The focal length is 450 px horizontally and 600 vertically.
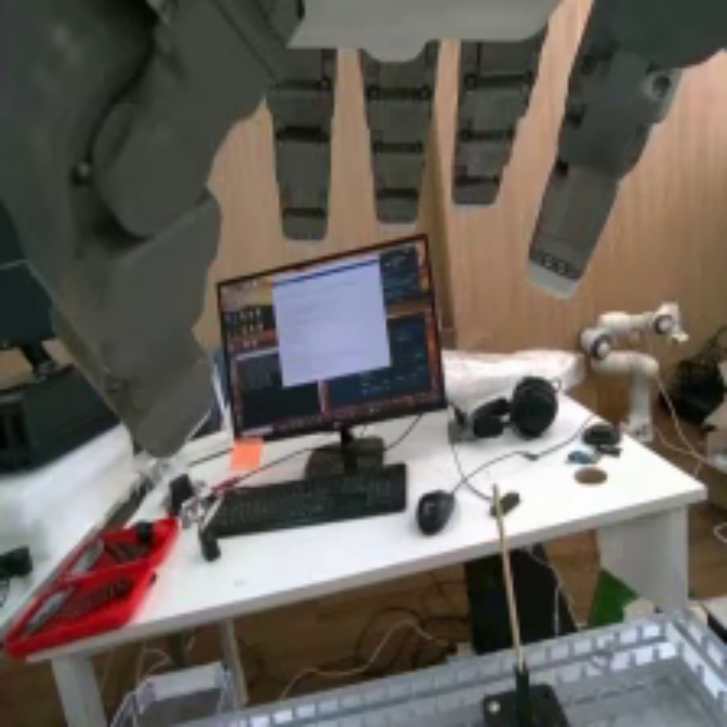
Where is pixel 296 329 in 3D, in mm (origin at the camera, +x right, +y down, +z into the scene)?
(-175, -61, 1098)

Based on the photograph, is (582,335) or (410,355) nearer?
(410,355)

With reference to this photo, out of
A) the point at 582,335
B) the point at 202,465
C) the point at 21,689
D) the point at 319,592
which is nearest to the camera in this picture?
the point at 319,592

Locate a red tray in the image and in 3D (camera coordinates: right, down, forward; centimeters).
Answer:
(73, 634), at (-49.0, 34.2, 73.3)

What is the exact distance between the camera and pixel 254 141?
2.509 metres

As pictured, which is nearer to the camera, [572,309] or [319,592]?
[319,592]

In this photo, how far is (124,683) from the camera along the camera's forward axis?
1681mm

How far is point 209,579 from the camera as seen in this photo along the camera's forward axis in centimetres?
81.3

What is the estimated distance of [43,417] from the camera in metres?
1.055

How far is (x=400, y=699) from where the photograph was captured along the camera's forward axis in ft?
1.467

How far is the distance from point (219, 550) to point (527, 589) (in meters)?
0.777

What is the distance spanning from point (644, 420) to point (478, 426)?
1930 millimetres

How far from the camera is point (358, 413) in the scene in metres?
1.090

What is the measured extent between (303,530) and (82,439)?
26.81 inches

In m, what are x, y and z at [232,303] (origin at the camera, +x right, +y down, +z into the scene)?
(-0.341, -0.111, 1.115)

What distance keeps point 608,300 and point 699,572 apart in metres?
1.254

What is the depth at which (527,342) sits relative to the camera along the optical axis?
2.569 m

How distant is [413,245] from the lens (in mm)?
1056
